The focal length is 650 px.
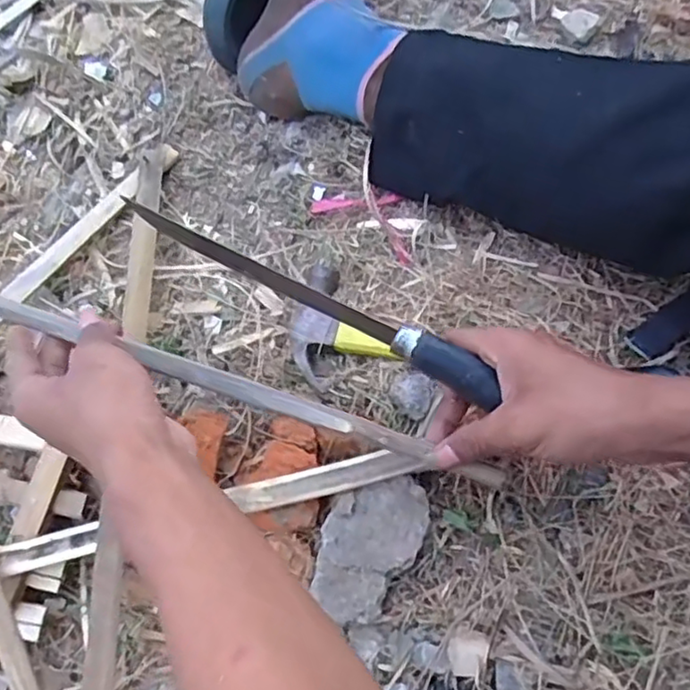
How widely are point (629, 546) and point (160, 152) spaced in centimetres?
46.4

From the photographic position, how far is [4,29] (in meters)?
0.62

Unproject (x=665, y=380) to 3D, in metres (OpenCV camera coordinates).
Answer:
(0.162, 0.018, 0.326)

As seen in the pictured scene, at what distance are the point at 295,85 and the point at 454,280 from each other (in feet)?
0.68

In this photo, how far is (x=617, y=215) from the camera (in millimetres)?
412

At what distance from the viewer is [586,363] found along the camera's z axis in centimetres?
34.1

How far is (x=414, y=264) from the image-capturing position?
487mm

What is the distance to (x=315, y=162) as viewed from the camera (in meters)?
0.53

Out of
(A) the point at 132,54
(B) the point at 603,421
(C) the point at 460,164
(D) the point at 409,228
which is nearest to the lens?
(B) the point at 603,421

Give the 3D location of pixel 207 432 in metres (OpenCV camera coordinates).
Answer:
(-0.094, 0.059, 0.441)

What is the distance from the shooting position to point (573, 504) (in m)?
0.41

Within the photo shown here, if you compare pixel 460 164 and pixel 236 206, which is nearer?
pixel 460 164

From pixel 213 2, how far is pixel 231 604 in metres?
0.48

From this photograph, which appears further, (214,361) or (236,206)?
(236,206)

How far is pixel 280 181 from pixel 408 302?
15.3 cm

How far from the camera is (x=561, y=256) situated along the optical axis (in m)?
0.47

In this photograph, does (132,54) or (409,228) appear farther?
(132,54)

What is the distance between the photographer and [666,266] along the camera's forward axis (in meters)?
0.41

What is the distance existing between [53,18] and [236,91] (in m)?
0.21

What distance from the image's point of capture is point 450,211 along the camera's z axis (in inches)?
19.82

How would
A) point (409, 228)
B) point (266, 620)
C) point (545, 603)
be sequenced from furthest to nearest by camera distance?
1. point (409, 228)
2. point (545, 603)
3. point (266, 620)

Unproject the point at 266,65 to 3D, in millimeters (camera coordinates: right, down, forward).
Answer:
(-63, -226, 522)

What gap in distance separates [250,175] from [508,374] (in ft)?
0.97
